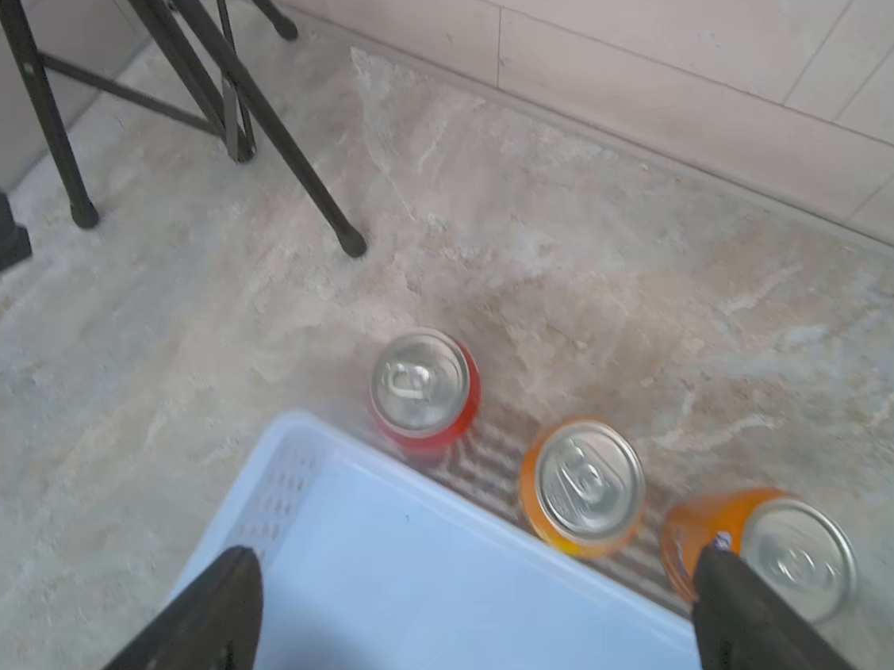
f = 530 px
the depth at the red can located at x=422, y=396?
(1) 11 inches
(2) 19 inches
Answer: 1
How much should the hand move up or down, in its own frame, to line up with the light-blue basket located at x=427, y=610?
(1) 10 inches down
(2) 10 inches up
Answer: 1
need to line the fingers up with the red can located at x=422, y=396, which way, left or right?
(1) left
(2) right
Answer: 1
Report the distance the orange can located at x=581, y=469 lies ahead of the fingertips along the gripper's heading.
(1) 11 inches
(2) 41 inches
(3) 5 inches
(4) 21 inches
Answer: 3
